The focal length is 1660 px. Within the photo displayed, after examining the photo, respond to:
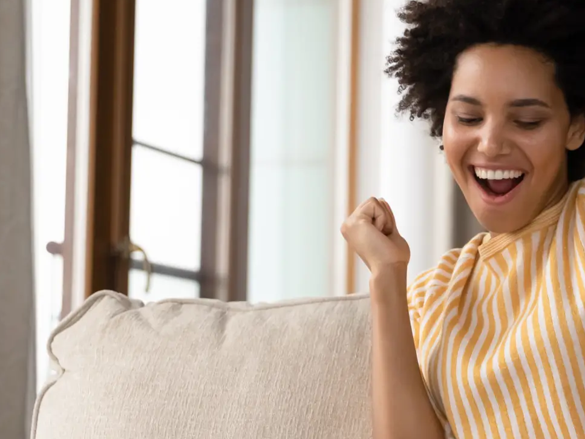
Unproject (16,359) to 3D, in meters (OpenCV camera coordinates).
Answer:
(-0.49, 0.25, 2.98)

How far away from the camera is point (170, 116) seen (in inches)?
152

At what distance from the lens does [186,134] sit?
12.9 ft

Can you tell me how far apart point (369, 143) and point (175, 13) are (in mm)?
1140

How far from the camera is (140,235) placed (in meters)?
3.70

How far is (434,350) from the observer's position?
1.87 meters

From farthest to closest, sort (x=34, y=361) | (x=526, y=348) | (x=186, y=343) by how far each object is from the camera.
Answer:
(x=34, y=361) → (x=186, y=343) → (x=526, y=348)

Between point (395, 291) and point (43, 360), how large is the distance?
5.11ft

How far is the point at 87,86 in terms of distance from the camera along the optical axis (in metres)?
3.49

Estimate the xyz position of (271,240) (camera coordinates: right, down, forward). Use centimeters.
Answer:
(-6, 6, 438)

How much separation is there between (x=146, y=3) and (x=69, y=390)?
68.9 inches

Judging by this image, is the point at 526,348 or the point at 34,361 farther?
the point at 34,361

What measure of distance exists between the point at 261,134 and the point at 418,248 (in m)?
0.60

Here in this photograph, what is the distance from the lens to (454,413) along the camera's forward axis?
1825mm

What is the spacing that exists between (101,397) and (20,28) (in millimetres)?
1116

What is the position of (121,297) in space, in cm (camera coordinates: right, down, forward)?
(-23, 10, 221)

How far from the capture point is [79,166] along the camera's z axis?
3.48 meters

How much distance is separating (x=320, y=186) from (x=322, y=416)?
2.74m

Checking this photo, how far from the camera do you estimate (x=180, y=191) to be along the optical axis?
3.90m

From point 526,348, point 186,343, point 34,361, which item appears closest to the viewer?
point 526,348

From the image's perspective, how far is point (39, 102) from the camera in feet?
10.8

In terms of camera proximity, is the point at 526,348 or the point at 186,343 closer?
the point at 526,348
